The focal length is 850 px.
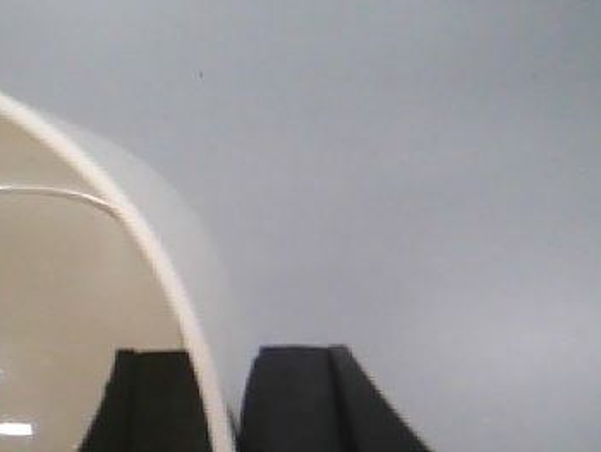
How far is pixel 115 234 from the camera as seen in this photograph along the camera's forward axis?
17.0cm

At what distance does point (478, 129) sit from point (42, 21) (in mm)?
712

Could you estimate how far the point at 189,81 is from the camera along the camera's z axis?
1.284 m

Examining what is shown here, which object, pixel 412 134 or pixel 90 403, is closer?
pixel 90 403

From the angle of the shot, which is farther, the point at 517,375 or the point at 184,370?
the point at 517,375

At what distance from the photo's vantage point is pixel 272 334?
1.098 metres

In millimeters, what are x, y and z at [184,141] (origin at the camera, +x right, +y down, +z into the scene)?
(-170, -124, 1235)

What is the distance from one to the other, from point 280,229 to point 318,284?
95mm

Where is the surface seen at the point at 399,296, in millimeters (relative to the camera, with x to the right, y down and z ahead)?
(127, 90, 1120)

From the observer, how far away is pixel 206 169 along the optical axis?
121.2cm

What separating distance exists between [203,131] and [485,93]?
0.414 meters

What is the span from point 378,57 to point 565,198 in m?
0.342

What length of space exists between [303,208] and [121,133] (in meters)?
0.294

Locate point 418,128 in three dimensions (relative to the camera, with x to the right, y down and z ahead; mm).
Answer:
(168, -141, 1233)

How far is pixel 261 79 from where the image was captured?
1.283 m

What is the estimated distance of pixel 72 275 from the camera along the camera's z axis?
0.171 meters

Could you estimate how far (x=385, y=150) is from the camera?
3.996ft

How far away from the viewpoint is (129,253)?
17.0 centimetres

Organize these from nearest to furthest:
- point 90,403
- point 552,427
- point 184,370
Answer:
point 184,370 → point 90,403 → point 552,427

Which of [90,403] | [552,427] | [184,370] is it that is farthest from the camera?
[552,427]

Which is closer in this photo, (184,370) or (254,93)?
(184,370)

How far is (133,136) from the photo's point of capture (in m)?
1.242

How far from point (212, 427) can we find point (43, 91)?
1274 mm
